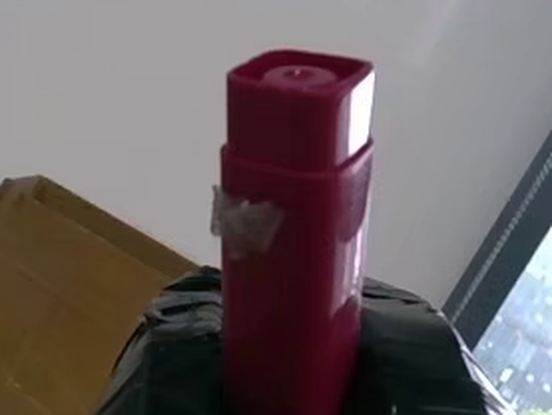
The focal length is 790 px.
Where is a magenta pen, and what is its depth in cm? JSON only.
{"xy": [297, 244], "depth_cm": 5.9}
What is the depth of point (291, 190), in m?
0.06
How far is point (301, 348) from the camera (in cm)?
6.3
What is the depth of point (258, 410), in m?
0.07
